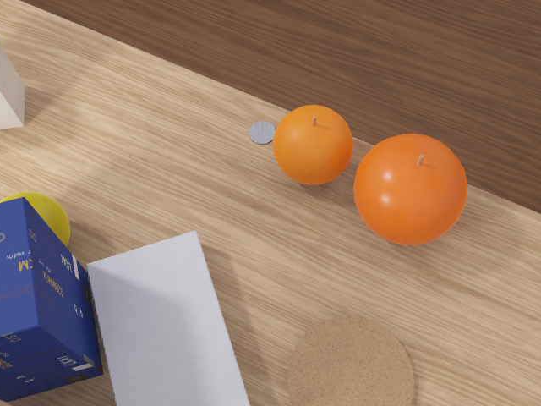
Operator: Estimate the distance that separates the coin @ 261,133 and the point at 373,141.
Robot: That's roughly 897 mm.
Operator: Which is the more distant of the coin @ 261,133 and the point at 373,141?
Robot: The point at 373,141 is further.
Operator: I want to know how far the point at 78,111 is from the camera.
Robot: 540 mm, roughly.
Operator: Depth of the point at 292,97 from the viewer?
Robot: That's 1443 mm.
Operator: Give me the depth of the point at 299,242.
Robot: Close to 481 mm.
Operator: What is the distance between the camera and the point at 136,183?
Robot: 507 mm from the camera.
Operator: How far is the point at 362,130 from the point at 299,242?
Robot: Around 955 mm.
Operator: Is the point at 362,130 more remote from the camera than the point at 44,368?
Robot: Yes.
